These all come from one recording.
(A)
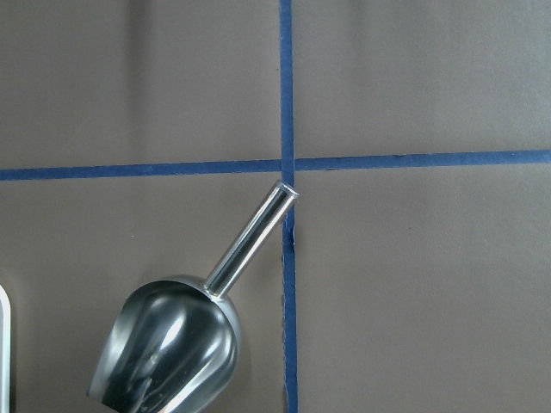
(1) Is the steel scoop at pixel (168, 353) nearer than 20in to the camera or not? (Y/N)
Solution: Y
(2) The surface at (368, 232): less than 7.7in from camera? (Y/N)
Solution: N
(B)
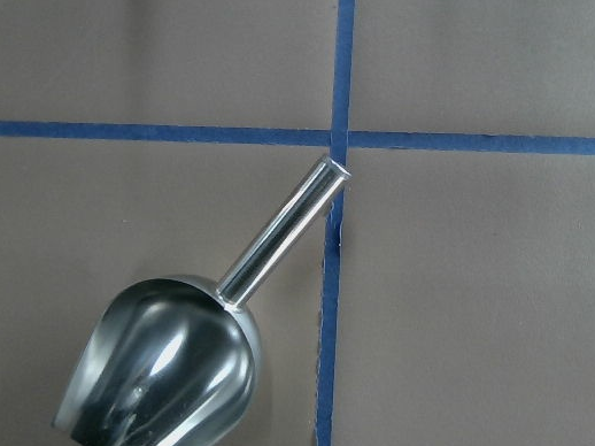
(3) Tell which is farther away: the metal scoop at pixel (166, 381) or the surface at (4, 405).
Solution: surface at (4, 405)
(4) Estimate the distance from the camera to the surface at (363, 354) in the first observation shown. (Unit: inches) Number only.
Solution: 12
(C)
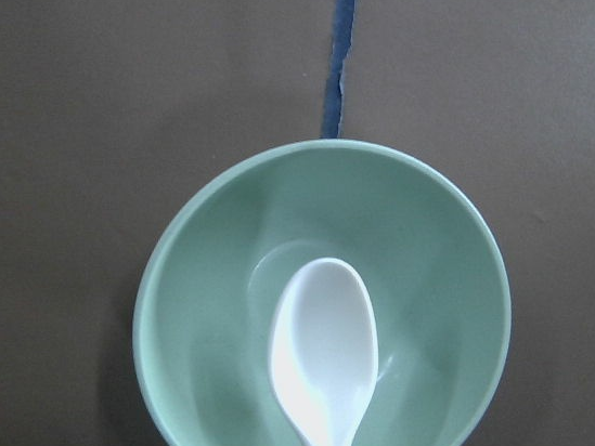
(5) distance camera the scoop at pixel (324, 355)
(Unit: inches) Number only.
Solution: 7
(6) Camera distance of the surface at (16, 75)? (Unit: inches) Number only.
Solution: 8
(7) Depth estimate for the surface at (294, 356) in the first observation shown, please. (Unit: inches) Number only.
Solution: 13
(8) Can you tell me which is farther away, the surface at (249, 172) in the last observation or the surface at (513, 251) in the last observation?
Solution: surface at (513, 251) in the last observation
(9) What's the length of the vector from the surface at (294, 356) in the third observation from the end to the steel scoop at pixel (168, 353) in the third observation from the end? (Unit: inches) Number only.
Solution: 4
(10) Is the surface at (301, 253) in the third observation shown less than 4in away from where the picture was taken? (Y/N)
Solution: N
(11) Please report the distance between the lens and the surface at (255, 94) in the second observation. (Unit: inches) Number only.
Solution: 13
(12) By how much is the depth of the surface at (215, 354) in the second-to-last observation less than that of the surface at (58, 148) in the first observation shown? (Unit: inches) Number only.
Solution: 2
